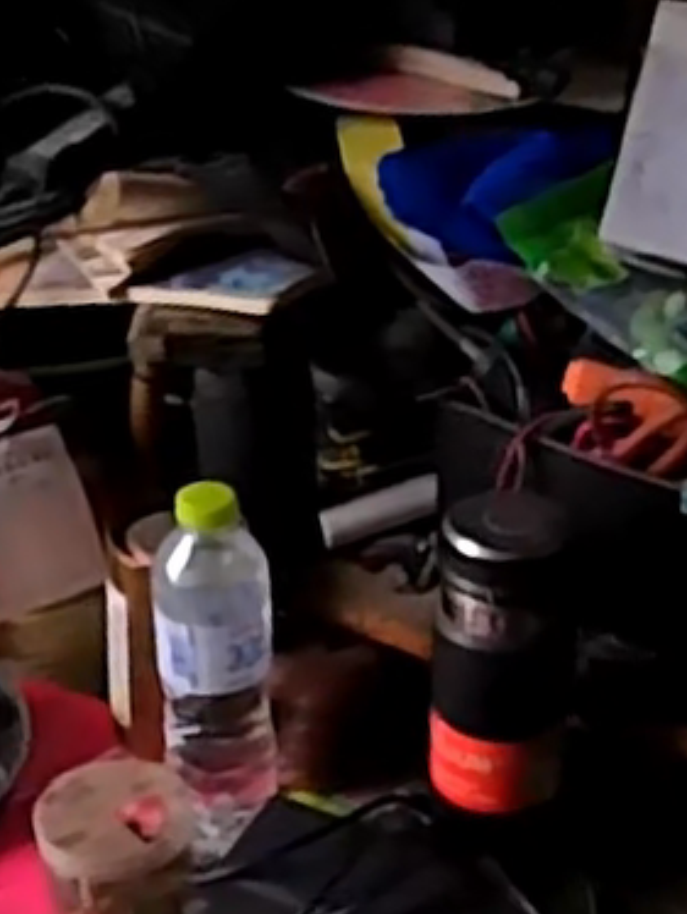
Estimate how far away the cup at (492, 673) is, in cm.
83.3
